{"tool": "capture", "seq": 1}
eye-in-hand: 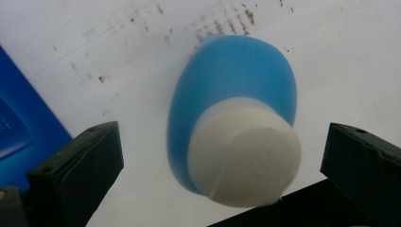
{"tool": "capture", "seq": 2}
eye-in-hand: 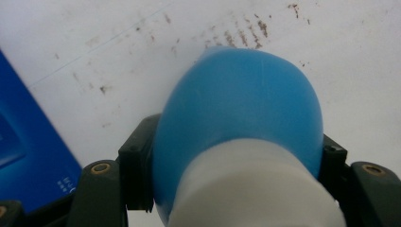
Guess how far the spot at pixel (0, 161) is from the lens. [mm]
Around 176 mm

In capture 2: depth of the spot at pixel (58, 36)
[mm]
Around 213 mm

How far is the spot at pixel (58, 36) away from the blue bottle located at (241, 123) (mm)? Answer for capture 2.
Around 232 mm

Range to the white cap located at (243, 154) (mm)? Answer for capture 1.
Around 48 mm

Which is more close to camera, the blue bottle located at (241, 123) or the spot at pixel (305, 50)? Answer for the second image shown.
The blue bottle located at (241, 123)

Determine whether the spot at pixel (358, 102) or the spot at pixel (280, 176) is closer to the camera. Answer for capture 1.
The spot at pixel (280, 176)

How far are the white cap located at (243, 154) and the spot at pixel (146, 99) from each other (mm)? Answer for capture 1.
Around 214 mm

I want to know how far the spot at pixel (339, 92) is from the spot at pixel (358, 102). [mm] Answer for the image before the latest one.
Around 29 mm

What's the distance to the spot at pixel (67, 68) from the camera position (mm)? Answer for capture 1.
Around 234 mm

